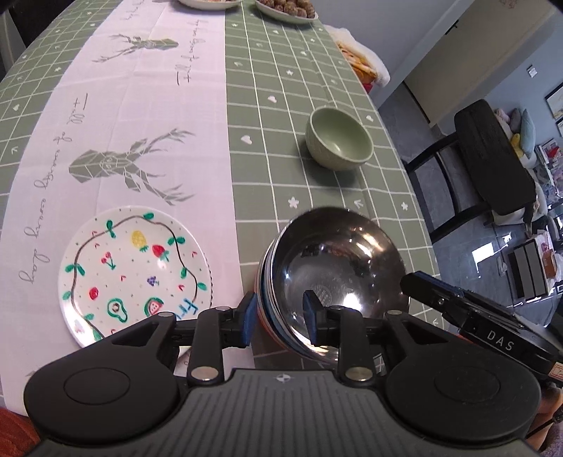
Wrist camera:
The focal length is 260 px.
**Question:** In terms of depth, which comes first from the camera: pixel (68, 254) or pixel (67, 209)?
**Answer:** Pixel (68, 254) sits closer.

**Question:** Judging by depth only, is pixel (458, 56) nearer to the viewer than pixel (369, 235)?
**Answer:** No.

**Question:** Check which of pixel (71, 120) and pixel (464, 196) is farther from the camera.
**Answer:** Pixel (464, 196) is more distant.

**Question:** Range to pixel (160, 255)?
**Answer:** Estimated at 22.3 cm.

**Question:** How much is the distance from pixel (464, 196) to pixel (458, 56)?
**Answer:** Somewhere around 136.8 cm.

